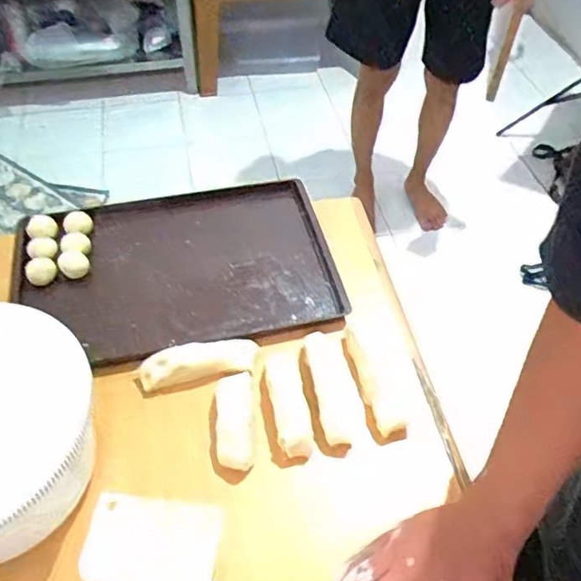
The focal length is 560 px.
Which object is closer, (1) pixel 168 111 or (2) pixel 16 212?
(2) pixel 16 212

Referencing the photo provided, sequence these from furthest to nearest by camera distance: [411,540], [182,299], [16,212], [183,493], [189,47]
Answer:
[189,47], [16,212], [182,299], [183,493], [411,540]

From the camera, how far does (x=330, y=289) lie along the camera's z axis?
67.1 centimetres

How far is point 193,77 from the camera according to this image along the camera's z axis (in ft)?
7.803

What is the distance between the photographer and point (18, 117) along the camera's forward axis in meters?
2.204

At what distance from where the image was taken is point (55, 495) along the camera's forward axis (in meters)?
0.486

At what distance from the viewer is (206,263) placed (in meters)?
0.690

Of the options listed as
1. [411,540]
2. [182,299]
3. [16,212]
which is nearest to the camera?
[411,540]

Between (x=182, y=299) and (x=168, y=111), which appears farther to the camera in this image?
(x=168, y=111)

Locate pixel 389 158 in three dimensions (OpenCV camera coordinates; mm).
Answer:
(330, -438, 1861)

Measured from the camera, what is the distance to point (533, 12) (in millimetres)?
2495

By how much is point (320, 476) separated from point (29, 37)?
204.0cm

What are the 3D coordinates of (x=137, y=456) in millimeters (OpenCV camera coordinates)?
(-150, 162, 547)

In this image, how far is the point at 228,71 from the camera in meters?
2.171

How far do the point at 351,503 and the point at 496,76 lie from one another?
7.115 ft

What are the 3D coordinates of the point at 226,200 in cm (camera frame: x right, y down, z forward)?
(-8.7, -12.3, 76.1)

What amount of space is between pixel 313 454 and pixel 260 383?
9.2 centimetres

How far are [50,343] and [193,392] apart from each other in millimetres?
159

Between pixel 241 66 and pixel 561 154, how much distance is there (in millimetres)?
1269

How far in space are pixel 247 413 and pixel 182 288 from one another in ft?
0.613

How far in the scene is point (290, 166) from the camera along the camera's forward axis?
2.200m

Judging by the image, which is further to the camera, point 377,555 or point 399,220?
point 399,220

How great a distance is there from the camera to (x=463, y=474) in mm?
540
